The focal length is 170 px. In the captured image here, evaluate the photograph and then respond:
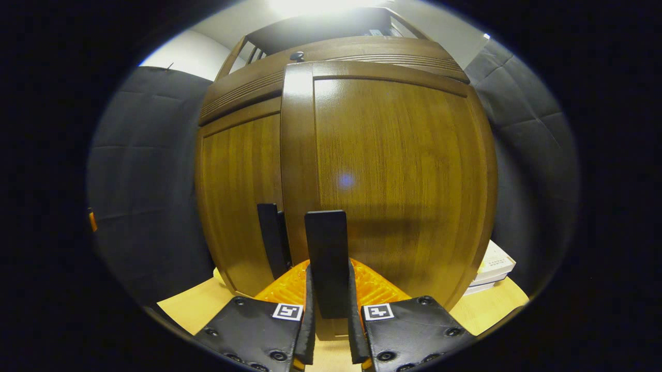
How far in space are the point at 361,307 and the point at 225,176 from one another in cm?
31.2

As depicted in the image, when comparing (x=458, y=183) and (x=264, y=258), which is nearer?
(x=458, y=183)

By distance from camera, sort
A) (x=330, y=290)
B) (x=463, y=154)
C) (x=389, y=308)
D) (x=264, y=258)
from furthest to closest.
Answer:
(x=264, y=258), (x=463, y=154), (x=330, y=290), (x=389, y=308)

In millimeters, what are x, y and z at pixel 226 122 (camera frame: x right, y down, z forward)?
(-210, -152, 255)

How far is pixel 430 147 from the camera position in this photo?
7.20 inches

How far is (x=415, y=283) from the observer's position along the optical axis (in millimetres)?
207

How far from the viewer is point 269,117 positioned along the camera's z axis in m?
0.230

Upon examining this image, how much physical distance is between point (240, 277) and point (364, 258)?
0.303m

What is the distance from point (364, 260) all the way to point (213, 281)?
677 millimetres

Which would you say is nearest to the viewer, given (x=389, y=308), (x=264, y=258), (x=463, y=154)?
(x=389, y=308)

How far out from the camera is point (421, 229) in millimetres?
198

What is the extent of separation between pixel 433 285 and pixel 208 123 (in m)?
0.590

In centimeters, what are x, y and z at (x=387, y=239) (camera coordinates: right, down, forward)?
(7.6, 7.6, 20.8)

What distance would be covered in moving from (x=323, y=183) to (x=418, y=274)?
0.218 m

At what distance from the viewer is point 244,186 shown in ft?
0.833

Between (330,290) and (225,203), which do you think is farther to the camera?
(225,203)

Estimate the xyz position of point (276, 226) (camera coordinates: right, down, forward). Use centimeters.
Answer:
(-7.2, 5.3, 20.4)

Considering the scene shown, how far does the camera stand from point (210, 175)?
27.9 centimetres

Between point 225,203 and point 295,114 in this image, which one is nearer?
point 295,114

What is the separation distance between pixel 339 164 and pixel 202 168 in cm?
31.1

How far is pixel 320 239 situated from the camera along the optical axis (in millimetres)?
121

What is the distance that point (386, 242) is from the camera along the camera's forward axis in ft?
0.684

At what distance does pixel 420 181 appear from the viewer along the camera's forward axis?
0.627 feet
